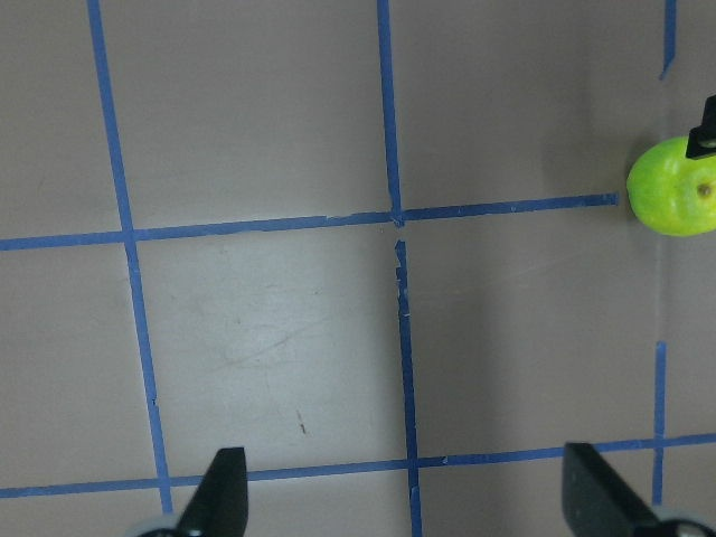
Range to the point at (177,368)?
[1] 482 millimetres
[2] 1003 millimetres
1
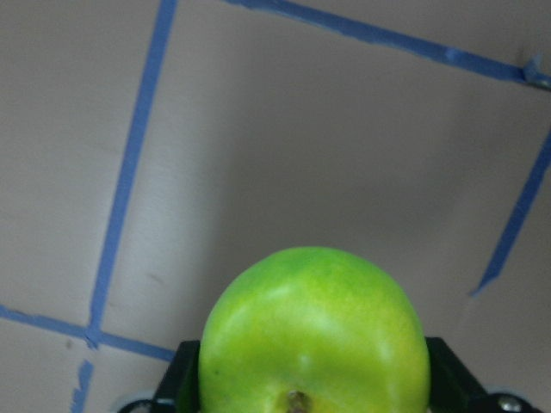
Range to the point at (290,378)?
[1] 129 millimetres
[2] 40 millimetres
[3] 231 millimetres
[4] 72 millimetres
1
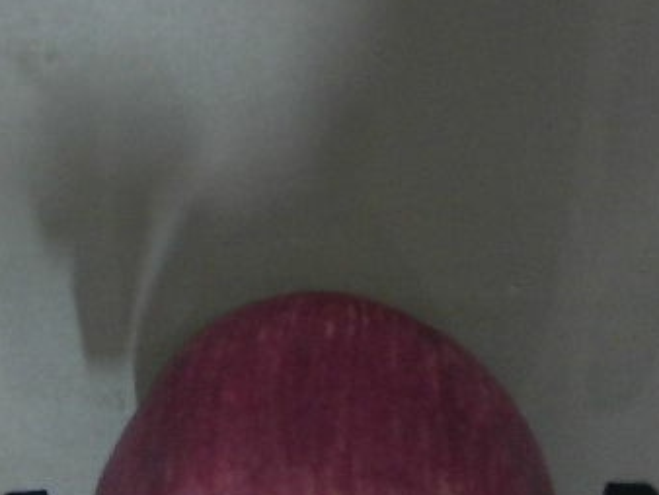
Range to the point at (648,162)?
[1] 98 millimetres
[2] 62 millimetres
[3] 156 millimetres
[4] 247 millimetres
3
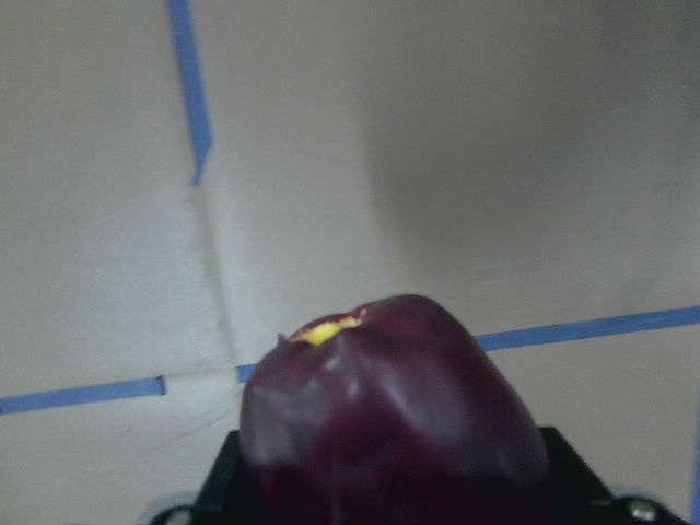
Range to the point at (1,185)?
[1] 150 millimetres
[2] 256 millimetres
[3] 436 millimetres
2
